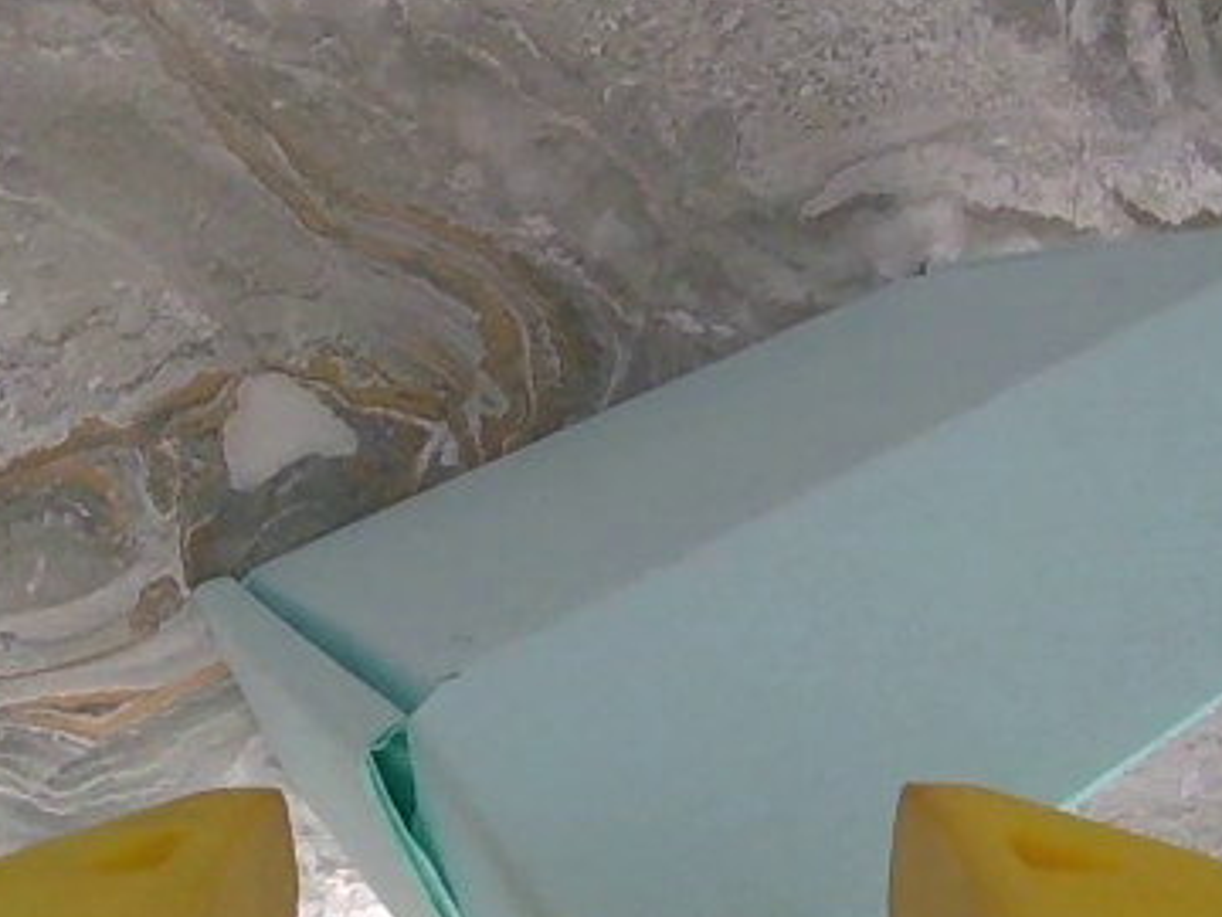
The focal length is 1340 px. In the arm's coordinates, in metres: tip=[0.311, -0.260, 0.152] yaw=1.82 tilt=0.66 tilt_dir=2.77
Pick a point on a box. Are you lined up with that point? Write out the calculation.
Box: at (928, 568)
Spot straight below the gripper: (461, 777)
Gap right in the image: about 0.049 m
Gap up in the image: about 0.017 m
Image right, in the arm's axes = (cos(yaw), sin(yaw)) = (cos(1.82), sin(1.82)) = (-0.247, 0.969)
Image up, in the arm's axes = (-sin(yaw), cos(yaw)) = (-0.969, -0.247)
Move = gap right * image right + gap up * image up = 0.049 * (-0.247, 0.969) + 0.017 * (-0.969, -0.247) = (-0.029, 0.043) m
New position = tip + move = (0.311, -0.260) + (-0.029, 0.043) = (0.282, -0.217) m
Length of the move = sqrt((-0.029)^2 + 0.043^2) = 0.052 m
Lined up (within 0.02 m)? 0.052 >= 0.02, so no
